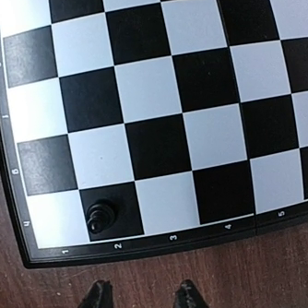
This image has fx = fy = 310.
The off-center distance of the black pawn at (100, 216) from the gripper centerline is 0.8 in to the left.
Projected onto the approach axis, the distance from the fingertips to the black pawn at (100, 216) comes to 2.6 in.
